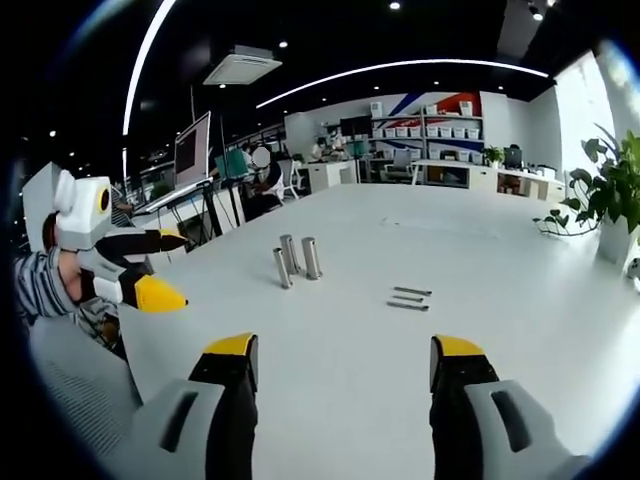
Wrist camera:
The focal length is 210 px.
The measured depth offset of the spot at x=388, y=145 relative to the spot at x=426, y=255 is one hundred seventy-four inches.
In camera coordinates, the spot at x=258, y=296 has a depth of twelve inches.
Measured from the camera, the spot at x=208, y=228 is seventy-nine inches away.
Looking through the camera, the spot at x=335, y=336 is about nine inches away.
